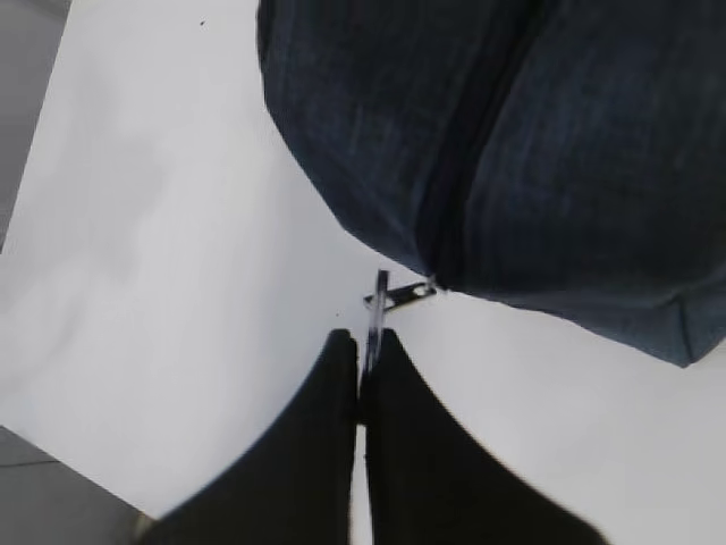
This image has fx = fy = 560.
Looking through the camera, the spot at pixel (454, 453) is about 7.4 centimetres away.
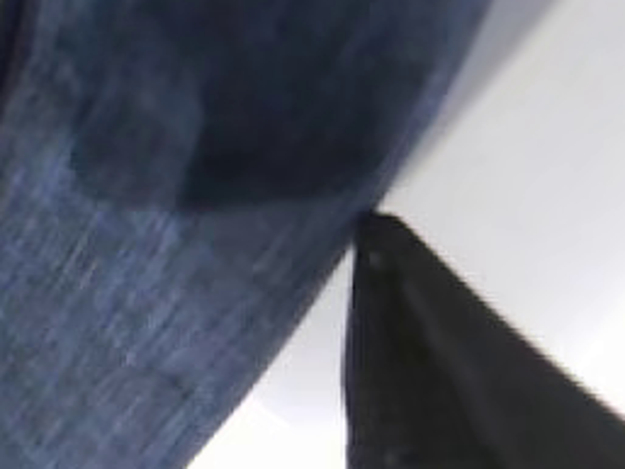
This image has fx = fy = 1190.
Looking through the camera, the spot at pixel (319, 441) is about 21.8 centimetres away.
